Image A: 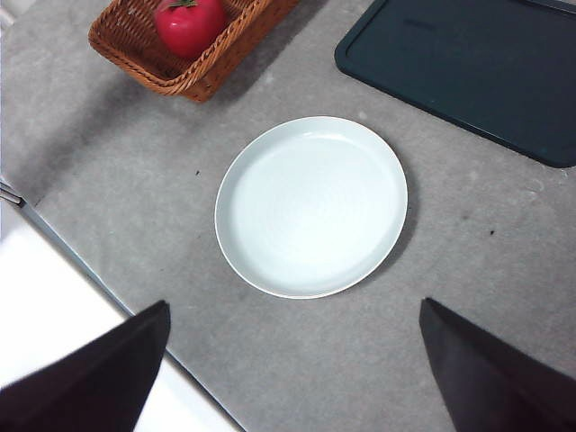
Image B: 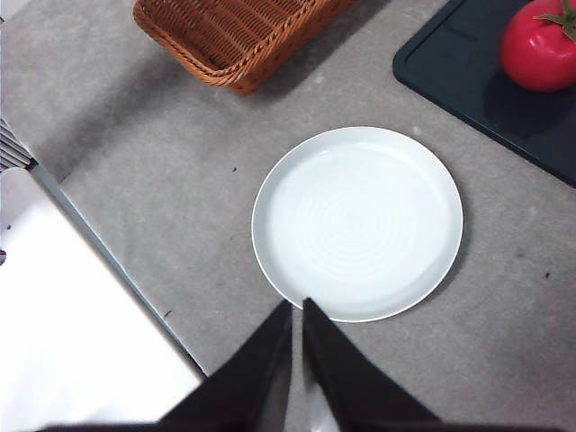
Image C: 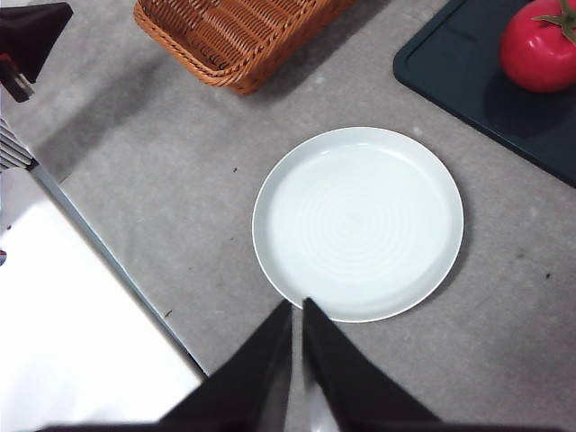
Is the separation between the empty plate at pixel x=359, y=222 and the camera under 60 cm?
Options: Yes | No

Yes

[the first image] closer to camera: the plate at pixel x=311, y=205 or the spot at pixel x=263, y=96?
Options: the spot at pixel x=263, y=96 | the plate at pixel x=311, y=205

the plate at pixel x=311, y=205

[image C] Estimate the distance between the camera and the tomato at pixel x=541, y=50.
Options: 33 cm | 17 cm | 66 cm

33 cm

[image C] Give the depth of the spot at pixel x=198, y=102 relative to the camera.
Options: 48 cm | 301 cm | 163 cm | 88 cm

48 cm

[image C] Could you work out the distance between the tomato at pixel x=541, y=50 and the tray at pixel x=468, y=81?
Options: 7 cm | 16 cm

7 cm

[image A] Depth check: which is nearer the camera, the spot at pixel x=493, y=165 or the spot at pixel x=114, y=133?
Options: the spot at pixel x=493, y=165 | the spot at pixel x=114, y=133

the spot at pixel x=493, y=165

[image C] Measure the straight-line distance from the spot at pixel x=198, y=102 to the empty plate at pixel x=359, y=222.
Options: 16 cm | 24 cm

24 cm

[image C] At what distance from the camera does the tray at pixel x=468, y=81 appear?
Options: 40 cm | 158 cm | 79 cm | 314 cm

40 cm

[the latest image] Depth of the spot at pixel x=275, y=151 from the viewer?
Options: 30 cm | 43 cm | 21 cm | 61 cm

43 cm

